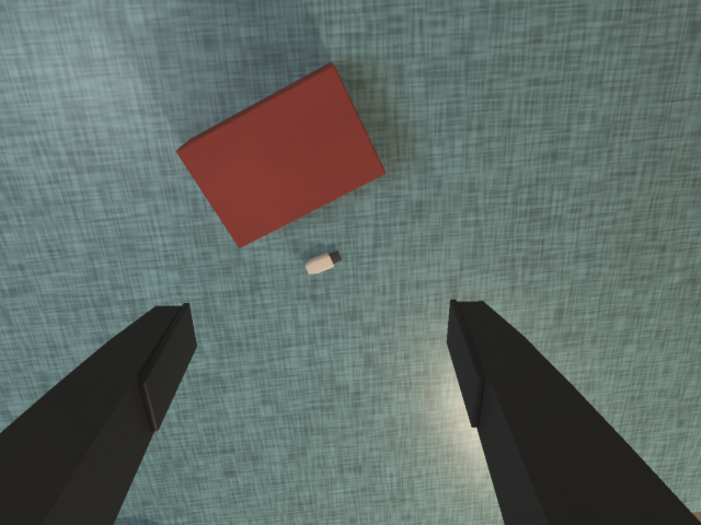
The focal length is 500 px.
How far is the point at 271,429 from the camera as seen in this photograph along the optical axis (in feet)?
1.45

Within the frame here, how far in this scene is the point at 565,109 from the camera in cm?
35.0

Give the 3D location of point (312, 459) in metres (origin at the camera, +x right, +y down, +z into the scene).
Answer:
(-0.035, 0.181, 0.459)

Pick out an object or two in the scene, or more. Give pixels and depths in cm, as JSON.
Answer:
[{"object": "box", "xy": [283, 156], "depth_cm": 30.2}, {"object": "plug", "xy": [322, 263], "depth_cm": 37.3}]

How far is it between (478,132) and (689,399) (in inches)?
13.22

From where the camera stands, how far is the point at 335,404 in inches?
17.14

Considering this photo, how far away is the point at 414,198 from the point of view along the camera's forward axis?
36.7 centimetres

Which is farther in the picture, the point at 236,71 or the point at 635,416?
the point at 635,416

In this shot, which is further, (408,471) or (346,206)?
(408,471)

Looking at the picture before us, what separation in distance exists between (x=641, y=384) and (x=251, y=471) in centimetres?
36.4

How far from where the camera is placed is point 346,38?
12.61 inches

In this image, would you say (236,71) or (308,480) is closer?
(236,71)

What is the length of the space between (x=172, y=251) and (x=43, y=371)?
0.499 ft

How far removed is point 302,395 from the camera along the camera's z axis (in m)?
0.43

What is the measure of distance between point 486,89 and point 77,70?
266 mm

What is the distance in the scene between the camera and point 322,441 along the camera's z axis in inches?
17.75

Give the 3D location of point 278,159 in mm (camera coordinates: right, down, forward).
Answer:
(-43, -62, 302)

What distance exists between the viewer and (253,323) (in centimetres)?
39.7
